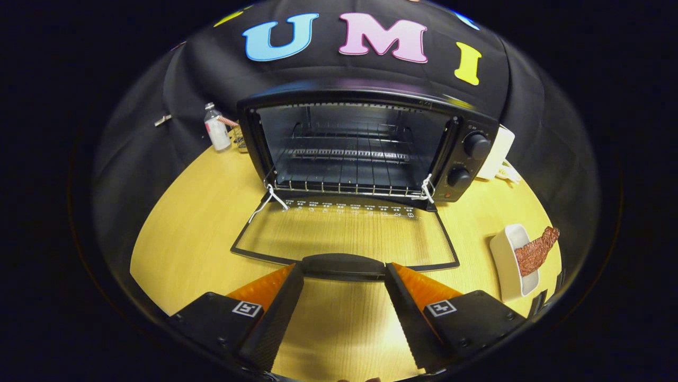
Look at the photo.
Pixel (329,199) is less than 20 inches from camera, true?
Yep.
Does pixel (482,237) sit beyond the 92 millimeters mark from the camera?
Yep.
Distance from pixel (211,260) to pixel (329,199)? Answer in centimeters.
Pixel (329,199) and pixel (211,260) sit about 25.4 centimeters from each other.
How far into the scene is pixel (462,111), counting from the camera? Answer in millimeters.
From the lens, pixel (462,111) is about 139 millimeters away.
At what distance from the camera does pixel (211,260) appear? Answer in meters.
Looking through the camera, pixel (211,260) is about 0.219 meters away.
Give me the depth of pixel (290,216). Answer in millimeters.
The distance from the camera to pixel (290,216) is 281 millimeters.
